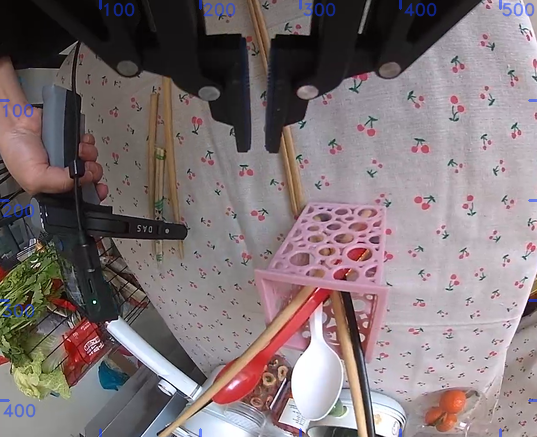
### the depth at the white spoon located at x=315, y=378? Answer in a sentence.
The distance from the camera to the white spoon located at x=315, y=378 is 6.0 inches.

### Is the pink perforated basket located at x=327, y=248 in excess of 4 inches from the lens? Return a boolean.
true

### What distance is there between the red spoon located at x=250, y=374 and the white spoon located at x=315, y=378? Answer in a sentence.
A straight line from the red spoon located at x=250, y=374 to the white spoon located at x=315, y=378 would be 1.7 inches long.

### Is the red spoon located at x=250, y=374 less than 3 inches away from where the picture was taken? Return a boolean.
false

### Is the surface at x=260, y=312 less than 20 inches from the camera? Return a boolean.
true

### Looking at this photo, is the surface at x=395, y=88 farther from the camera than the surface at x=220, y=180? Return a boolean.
false

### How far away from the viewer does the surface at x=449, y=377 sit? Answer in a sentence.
The surface at x=449, y=377 appears at a camera distance of 9.8 inches.

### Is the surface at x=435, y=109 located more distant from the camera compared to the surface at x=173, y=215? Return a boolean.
false

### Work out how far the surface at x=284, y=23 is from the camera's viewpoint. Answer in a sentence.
From where the picture was taken, the surface at x=284, y=23 is about 6.2 inches away.

